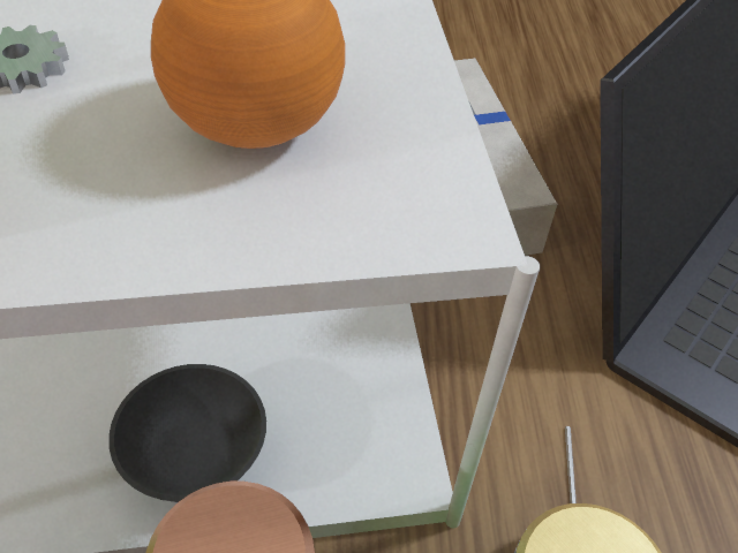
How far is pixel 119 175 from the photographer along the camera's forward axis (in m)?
0.321

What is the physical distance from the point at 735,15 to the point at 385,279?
370 mm

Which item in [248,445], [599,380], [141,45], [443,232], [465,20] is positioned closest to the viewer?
[443,232]

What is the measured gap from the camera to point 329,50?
300 millimetres

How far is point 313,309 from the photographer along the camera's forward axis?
0.985ft

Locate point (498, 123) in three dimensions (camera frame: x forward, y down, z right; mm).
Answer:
(634, -122, 103)

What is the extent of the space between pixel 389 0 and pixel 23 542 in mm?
354

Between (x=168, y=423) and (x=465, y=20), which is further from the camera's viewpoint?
(x=465, y=20)

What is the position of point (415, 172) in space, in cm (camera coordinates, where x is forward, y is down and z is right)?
(33.0, -4.3, 1.9)

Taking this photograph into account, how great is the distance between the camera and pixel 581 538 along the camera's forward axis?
0.434 meters

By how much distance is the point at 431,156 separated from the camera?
1.105 feet

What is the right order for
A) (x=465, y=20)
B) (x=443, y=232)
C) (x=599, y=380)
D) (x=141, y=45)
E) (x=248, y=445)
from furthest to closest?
1. (x=465, y=20)
2. (x=599, y=380)
3. (x=248, y=445)
4. (x=141, y=45)
5. (x=443, y=232)

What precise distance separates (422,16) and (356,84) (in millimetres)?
68

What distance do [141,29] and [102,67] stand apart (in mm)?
34

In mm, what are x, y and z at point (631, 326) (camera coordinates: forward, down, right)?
(546, 34, 180)

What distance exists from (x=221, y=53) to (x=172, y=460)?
273 mm

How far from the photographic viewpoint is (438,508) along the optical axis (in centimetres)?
46.1

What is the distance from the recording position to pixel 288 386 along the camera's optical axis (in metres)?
0.511

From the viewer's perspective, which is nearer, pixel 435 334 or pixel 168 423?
pixel 168 423

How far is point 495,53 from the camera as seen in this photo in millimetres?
793

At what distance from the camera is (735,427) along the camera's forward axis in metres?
0.510

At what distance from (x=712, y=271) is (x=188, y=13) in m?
0.458

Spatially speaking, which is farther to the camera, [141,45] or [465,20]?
[465,20]
